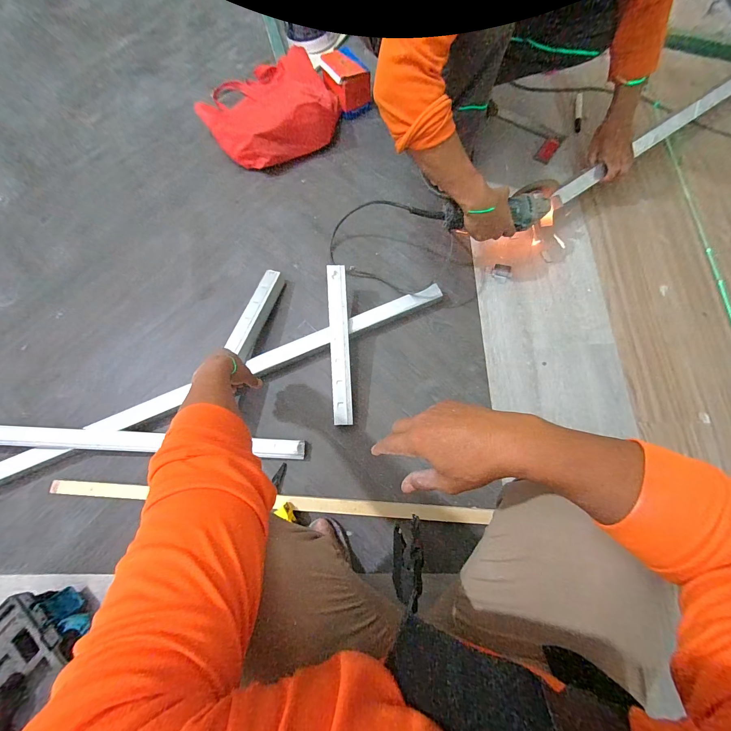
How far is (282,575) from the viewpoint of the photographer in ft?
0.98

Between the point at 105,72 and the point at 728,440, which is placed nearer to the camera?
the point at 728,440

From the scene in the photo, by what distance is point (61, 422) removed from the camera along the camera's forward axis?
729 millimetres

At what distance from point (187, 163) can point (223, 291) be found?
42.9 centimetres

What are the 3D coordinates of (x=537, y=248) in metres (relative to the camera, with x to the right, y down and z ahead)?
(0.433, -0.293, 0.808)

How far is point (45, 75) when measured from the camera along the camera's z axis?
104.8cm

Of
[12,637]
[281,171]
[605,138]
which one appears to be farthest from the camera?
[281,171]

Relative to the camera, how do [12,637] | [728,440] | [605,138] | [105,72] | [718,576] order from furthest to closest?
[105,72], [605,138], [728,440], [12,637], [718,576]

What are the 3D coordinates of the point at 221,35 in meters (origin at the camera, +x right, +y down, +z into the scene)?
(-0.472, -1.083, 1.056)

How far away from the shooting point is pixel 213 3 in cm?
106.8

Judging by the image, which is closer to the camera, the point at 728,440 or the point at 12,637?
the point at 12,637

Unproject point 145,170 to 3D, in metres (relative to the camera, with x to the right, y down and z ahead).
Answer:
(-0.619, -0.551, 0.909)

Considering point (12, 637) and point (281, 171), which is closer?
point (12, 637)

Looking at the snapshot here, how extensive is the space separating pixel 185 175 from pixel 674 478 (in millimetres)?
1180

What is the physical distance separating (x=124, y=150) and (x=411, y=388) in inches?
42.18

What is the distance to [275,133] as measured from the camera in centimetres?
85.8

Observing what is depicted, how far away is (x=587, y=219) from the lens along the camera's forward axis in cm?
83.6

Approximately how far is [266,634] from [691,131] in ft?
4.71

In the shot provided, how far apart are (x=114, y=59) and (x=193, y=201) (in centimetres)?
67.4

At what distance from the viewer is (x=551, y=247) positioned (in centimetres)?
80.3

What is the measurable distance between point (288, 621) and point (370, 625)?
10.7 centimetres

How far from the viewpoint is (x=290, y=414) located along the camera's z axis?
2.423ft

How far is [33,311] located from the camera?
2.673ft
